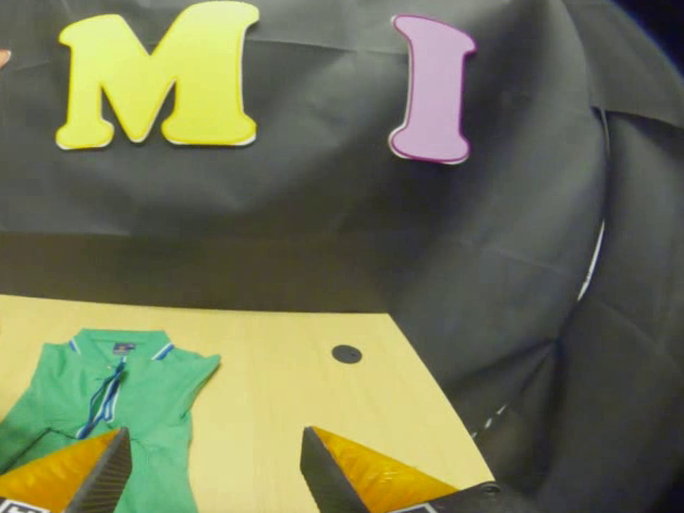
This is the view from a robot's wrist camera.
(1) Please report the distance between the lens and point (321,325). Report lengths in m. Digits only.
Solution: 0.664
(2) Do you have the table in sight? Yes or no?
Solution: yes
